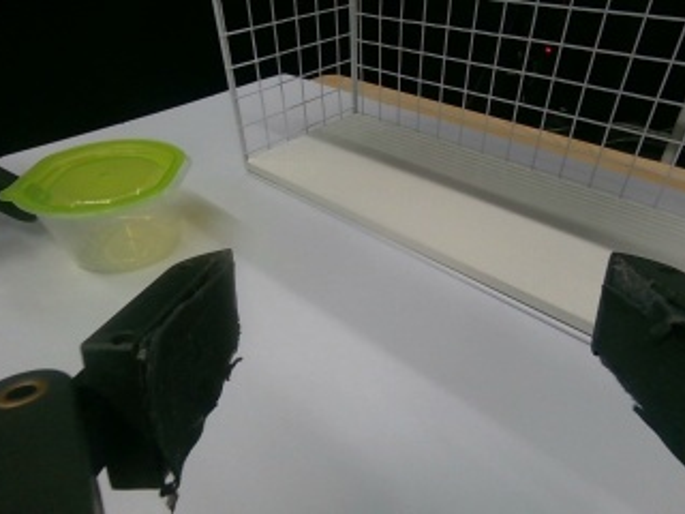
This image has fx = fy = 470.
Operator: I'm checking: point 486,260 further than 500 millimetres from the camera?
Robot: no
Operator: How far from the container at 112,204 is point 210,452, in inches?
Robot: 6
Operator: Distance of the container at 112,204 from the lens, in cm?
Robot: 29
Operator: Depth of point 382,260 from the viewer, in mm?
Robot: 334
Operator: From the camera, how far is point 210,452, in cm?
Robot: 22
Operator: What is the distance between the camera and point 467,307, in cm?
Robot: 29
